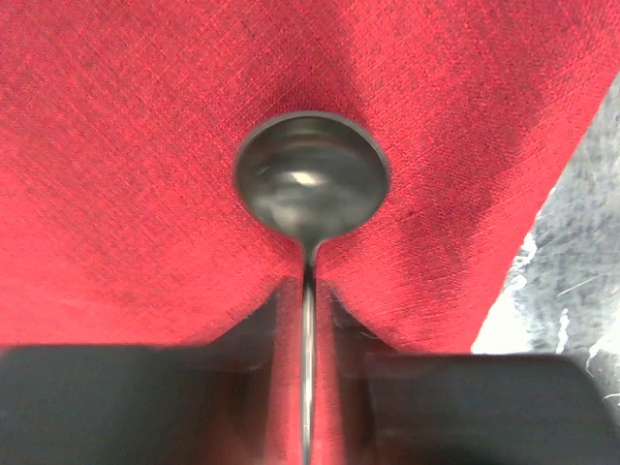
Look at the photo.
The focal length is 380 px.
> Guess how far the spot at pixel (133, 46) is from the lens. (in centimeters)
About 12.4 centimeters.
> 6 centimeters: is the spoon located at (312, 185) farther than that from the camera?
Yes
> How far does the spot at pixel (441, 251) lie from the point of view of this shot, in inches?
5.8 inches from the camera.
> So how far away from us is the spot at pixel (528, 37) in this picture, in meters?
0.108 meters.
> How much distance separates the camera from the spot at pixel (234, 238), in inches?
It's roughly 6.2 inches from the lens.
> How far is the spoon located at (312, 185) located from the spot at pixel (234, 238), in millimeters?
My estimate is 54 millimeters.
